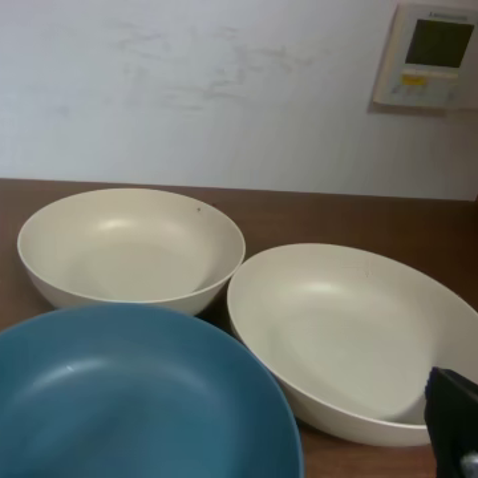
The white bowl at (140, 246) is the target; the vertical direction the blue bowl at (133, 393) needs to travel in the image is up.
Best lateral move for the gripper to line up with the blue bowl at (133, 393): left.
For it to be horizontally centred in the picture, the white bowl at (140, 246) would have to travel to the right.
